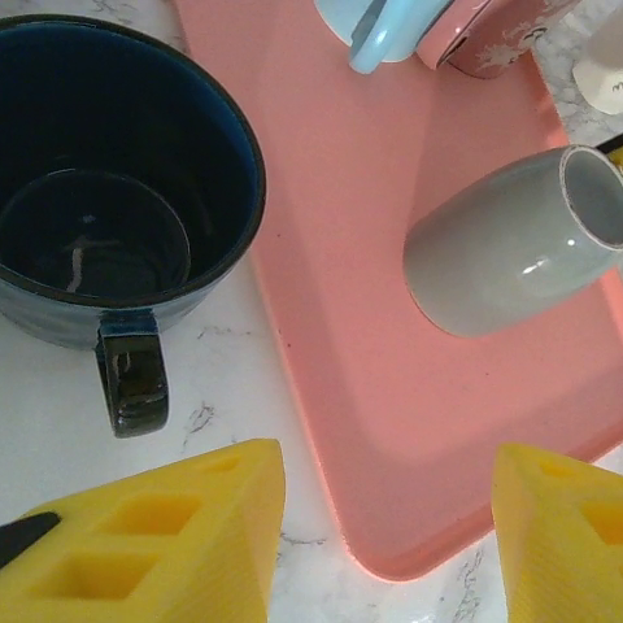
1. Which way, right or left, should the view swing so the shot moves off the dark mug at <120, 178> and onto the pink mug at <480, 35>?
right
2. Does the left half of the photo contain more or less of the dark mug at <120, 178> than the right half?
more
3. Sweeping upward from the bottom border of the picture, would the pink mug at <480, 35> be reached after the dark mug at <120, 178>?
yes
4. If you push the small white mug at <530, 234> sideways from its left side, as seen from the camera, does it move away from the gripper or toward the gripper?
away from the gripper
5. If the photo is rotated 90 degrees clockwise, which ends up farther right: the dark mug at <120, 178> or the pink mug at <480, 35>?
the pink mug
